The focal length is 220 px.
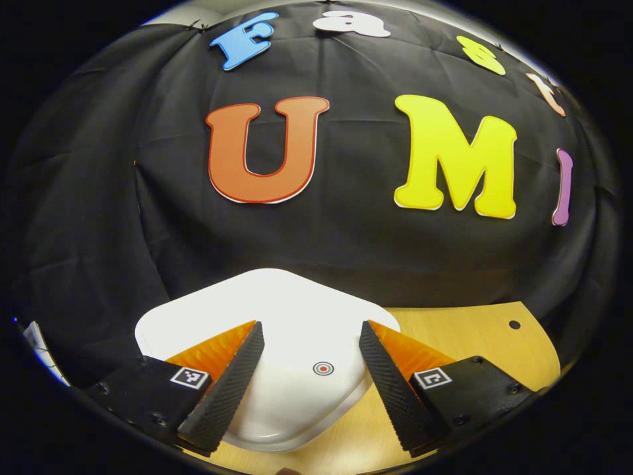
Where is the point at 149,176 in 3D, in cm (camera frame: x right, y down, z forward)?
(-46.7, -19.8, 42.9)

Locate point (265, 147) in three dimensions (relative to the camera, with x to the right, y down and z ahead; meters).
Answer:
(-0.109, -0.220, 0.406)

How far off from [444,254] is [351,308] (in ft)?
1.214

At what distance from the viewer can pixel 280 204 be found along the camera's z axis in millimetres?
433

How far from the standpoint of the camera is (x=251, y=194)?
427 millimetres

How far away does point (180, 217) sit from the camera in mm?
472

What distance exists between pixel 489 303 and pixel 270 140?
0.844 metres

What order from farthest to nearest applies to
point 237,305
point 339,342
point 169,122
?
point 169,122 → point 237,305 → point 339,342

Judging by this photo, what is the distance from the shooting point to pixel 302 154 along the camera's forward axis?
406mm

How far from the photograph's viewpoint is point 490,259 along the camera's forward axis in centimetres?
41.3

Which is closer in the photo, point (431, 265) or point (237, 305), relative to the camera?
point (237, 305)

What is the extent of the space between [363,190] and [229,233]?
0.324 meters

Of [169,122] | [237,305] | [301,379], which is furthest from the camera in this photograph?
[169,122]

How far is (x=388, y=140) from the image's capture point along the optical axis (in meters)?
0.376

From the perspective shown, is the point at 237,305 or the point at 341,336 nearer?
the point at 341,336

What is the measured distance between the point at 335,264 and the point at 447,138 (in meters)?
0.412

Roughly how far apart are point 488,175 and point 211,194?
645 millimetres

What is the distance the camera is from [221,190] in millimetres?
428

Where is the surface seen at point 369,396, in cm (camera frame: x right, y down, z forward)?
(10.2, 34.4, 28.2)

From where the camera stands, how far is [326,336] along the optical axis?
15.0cm

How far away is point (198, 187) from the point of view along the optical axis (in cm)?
43.4

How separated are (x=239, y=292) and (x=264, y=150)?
1.137 ft

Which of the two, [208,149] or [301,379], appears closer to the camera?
[301,379]
